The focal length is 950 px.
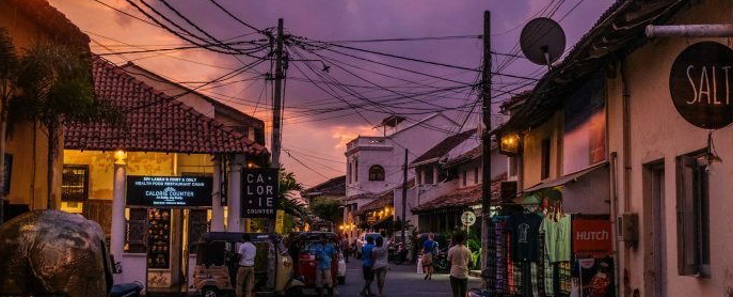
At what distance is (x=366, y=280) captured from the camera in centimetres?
2805

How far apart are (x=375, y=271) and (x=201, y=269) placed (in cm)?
535

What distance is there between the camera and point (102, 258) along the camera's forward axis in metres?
12.0

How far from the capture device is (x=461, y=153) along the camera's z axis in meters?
55.6

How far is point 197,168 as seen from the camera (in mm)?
29580

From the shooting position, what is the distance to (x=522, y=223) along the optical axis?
1662 cm

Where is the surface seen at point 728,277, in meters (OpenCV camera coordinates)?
(3.55, 1.26, 9.44)

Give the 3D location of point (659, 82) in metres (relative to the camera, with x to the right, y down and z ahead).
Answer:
(3.51, -0.79, 11.50)

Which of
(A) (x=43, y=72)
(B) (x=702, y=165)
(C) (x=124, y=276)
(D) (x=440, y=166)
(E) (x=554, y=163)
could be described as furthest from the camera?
(D) (x=440, y=166)

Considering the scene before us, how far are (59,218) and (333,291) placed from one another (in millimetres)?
17334

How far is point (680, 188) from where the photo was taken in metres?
11.0

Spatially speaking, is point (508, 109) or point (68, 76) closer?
point (68, 76)

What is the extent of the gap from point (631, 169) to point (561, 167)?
5.50 m

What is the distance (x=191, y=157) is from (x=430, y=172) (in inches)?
1435

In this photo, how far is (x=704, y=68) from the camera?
8517mm

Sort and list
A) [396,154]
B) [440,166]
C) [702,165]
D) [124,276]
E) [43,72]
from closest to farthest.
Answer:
[702,165] → [43,72] → [124,276] → [440,166] → [396,154]

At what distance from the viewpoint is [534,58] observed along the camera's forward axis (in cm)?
1666

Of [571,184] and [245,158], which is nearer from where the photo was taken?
[571,184]

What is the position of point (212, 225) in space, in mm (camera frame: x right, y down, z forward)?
(-4392, 2212, 27227)

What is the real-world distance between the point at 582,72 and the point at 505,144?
32.7 ft

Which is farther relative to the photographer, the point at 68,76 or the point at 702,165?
the point at 68,76

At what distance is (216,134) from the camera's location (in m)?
27.7

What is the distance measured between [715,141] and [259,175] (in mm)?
19485
